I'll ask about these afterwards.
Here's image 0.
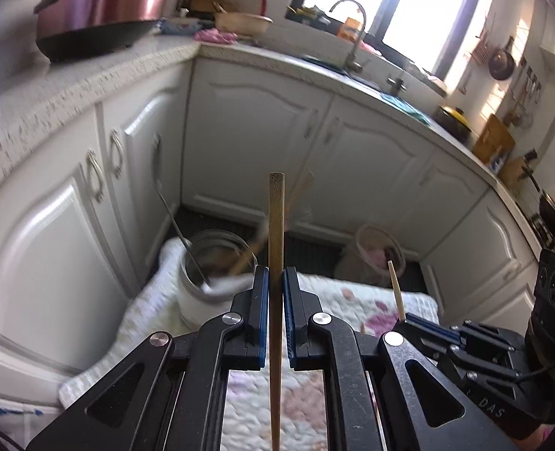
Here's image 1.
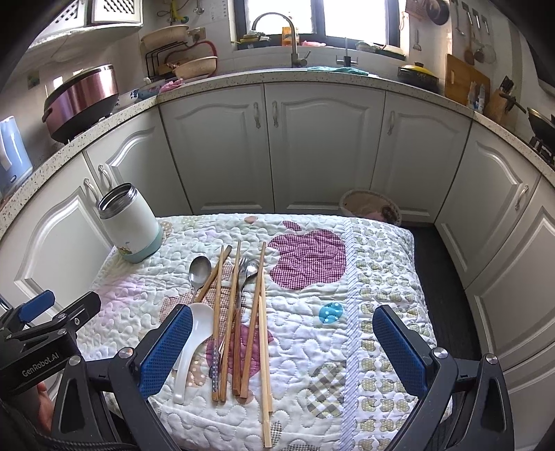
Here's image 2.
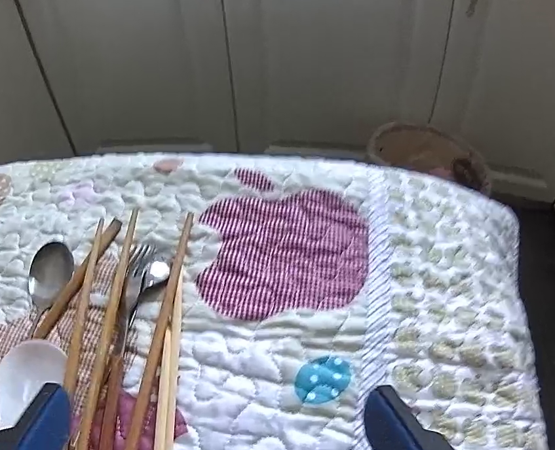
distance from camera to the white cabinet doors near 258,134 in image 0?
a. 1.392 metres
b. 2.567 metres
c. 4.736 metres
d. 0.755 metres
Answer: d
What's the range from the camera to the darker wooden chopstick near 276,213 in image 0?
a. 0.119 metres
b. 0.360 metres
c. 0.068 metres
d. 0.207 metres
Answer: a
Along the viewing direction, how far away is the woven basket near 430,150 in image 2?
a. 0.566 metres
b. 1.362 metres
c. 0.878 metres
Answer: c
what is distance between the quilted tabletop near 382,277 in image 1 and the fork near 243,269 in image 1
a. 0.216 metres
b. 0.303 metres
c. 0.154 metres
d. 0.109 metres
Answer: a
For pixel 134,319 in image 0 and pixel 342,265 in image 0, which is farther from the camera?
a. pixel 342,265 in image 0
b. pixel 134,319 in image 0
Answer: a
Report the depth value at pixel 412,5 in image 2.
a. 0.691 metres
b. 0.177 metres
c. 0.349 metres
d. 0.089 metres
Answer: a
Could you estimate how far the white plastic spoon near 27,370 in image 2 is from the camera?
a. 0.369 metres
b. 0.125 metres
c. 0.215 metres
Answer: c
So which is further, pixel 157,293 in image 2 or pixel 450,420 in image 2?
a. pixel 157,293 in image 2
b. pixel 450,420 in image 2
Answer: a
